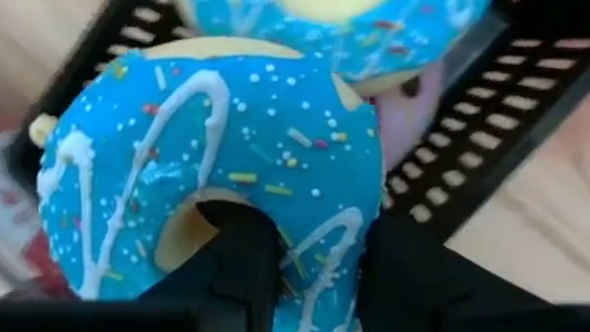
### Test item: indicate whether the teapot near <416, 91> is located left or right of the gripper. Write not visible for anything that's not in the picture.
not visible

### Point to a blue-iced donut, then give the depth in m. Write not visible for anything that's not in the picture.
<208, 182>, 0.083m

